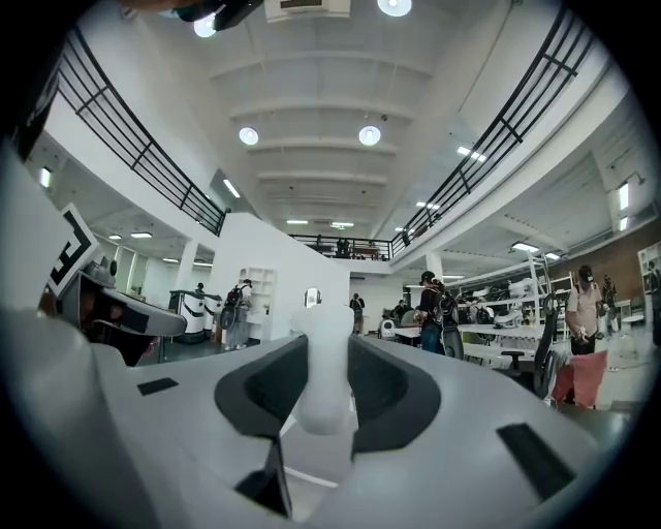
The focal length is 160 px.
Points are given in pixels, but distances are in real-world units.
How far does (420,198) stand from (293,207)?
6099 mm

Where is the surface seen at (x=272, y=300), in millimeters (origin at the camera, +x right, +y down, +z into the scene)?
(-1432, 925, 3548)

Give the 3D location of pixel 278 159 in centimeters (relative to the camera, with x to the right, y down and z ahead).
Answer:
(-199.9, -382.0, 505.9)

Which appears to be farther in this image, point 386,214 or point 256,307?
point 386,214

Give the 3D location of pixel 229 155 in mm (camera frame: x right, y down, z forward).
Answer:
(-3248, -3384, 3870)

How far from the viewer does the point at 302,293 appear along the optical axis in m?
3.66

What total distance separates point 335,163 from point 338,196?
173.4 centimetres

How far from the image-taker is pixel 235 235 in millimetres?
3963

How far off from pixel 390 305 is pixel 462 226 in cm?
431.1

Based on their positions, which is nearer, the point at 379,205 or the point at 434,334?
the point at 434,334

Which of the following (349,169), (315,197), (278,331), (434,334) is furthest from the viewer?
(315,197)

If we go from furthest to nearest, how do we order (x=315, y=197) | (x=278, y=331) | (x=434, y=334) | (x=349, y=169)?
(x=315, y=197) → (x=349, y=169) → (x=278, y=331) → (x=434, y=334)

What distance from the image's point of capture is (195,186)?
2914mm

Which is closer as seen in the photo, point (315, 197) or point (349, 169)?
point (349, 169)

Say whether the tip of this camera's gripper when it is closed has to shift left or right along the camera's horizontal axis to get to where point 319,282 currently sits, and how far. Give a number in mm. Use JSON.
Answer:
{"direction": "left", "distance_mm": 290}

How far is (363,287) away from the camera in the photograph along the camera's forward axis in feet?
19.45

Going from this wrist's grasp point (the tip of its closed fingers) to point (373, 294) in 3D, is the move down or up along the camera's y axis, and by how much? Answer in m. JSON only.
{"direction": "down", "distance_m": 1.245}

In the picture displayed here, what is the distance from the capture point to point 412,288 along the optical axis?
6.42 metres

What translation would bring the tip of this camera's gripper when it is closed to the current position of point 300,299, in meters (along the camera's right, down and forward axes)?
(-0.751, 0.842, 3.513)

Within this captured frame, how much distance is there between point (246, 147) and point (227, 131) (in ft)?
3.58

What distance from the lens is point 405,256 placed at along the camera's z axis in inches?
164.77

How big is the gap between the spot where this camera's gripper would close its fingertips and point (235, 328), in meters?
3.50

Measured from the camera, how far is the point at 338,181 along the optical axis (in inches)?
235.94

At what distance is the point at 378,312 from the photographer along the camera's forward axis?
5.71m

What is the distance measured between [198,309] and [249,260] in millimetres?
1685

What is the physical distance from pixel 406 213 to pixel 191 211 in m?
8.50

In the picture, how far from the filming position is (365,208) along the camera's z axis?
24.456ft
